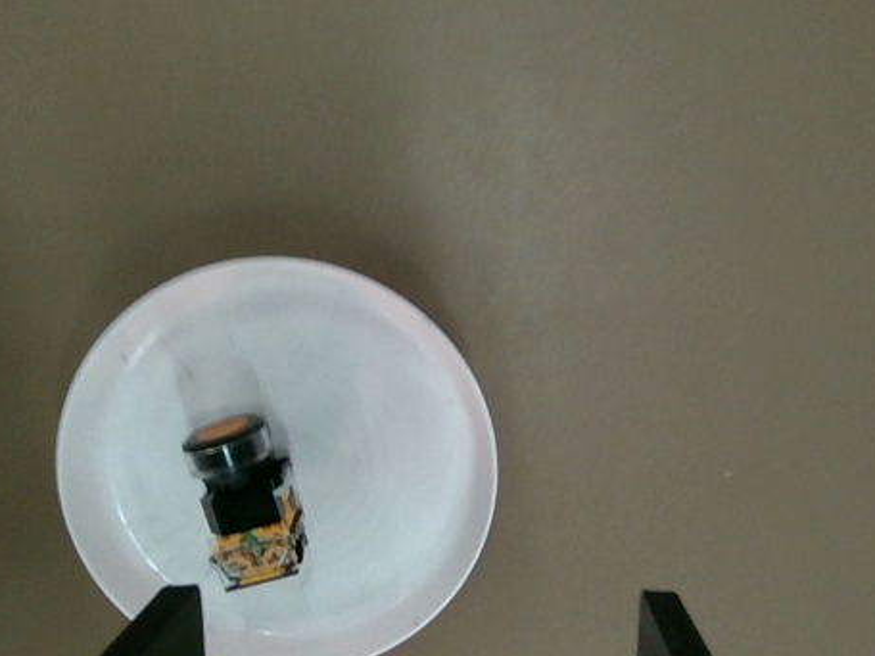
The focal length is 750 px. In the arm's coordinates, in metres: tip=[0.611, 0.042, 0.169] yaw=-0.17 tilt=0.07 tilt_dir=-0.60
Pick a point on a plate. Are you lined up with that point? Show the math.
Plate: at (386, 432)
Spot straight below the gripper: (425, 423)
Error right in the picture ≈ -0.017 m
Error up in the picture ≈ -0.004 m
Picture right, in the arm's axes = (cos(yaw), sin(yaw)) = (cos(-0.17), sin(-0.17)) = (0.986, -0.169)
Picture up, in the arm's axes = (-sin(yaw), cos(yaw)) = (0.169, 0.986)
Move = error right × picture right + error up × picture up = -0.017 × (0.986, -0.169) + (-0.004) × (0.169, 0.986) = (-0.017, -0.001) m
Target = tip + move = (0.611, 0.042) + (-0.017, -0.001) = (0.594, 0.041) m
Length of the move = √((-0.017)² + (-0.001)²) = 0.017 m
Lined up (within 0.02 m)? 0.017 < 0.02, so yes
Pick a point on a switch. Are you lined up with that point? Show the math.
Switch: at (242, 499)
Spot straight below the gripper: (425, 423)
Error right in the picture ≈ -0.072 m
Error up in the picture ≈ -0.023 m
Picture right, in the arm's axes = (cos(yaw), sin(yaw)) = (cos(-0.17), sin(-0.17)) = (0.986, -0.169)
Picture up, in the arm's axes = (-sin(yaw), cos(yaw)) = (0.169, 0.986)
Move = error right × picture right + error up × picture up = -0.072 × (0.986, -0.169) + (-0.023) × (0.169, 0.986) = (-0.075, -0.011) m
Target = tip + move = (0.611, 0.042) + (-0.075, -0.011) = (0.536, 0.031) m
Length of the move = √((-0.075)² + (-0.011)²) = 0.076 m
Lined up (within 0.02 m)? 0.076 ≥ 0.02, so no
